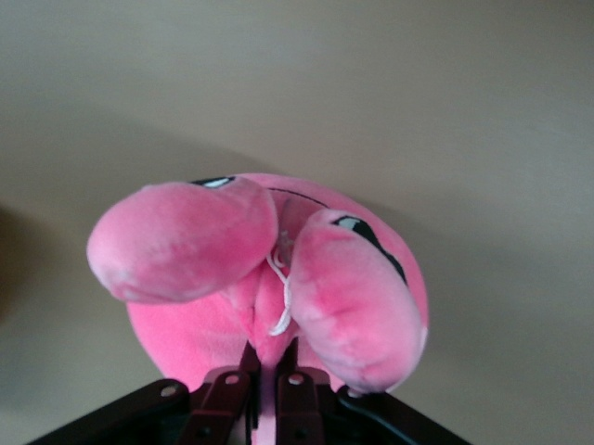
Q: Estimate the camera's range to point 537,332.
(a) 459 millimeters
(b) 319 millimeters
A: b
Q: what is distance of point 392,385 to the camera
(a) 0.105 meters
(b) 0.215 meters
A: a
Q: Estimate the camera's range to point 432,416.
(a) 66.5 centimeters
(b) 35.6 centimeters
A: b
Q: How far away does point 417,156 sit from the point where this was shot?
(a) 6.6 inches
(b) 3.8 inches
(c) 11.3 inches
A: c
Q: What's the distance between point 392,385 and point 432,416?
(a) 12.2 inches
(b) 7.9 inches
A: a
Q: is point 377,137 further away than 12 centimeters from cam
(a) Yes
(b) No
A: a
